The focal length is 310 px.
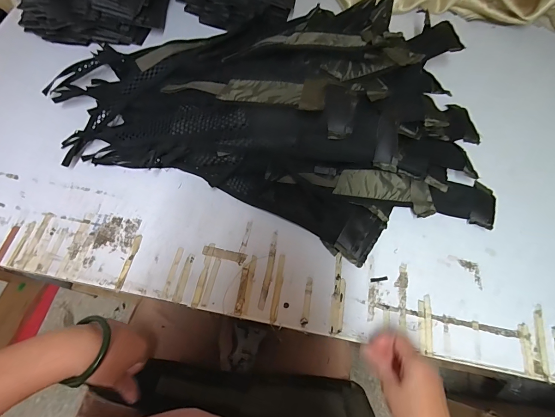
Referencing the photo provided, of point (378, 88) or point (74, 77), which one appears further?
point (74, 77)

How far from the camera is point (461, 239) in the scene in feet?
1.684

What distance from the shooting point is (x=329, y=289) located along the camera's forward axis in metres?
0.472

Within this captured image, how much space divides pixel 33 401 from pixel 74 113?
999mm

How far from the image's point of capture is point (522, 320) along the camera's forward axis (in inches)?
18.57

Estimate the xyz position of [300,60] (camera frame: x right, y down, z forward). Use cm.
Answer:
(3.6, -23.2, 47.9)

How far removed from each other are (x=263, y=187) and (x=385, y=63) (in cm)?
27.9

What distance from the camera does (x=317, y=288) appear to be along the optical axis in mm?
471

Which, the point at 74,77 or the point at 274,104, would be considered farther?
the point at 74,77

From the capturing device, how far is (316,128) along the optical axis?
454mm

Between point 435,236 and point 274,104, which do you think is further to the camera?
point 435,236

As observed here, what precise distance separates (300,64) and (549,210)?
491 mm

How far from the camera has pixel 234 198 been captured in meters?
0.523

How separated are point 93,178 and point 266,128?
30.9 centimetres

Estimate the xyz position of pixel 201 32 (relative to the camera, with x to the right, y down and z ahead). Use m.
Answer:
(-0.175, -0.403, 0.695)

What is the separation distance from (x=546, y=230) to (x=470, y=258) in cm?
14.3

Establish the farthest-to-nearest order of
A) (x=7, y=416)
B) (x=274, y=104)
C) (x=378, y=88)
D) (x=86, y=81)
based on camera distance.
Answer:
(x=7, y=416), (x=86, y=81), (x=378, y=88), (x=274, y=104)

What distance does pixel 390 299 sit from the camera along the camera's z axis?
0.472m

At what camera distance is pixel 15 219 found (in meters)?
0.479

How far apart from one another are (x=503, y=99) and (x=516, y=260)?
1.681 ft

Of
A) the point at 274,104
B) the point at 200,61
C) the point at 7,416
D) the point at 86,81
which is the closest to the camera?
the point at 274,104

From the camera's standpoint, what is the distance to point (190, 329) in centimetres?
51.2

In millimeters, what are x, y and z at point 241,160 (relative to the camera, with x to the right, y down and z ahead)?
(-58, -78, 492)
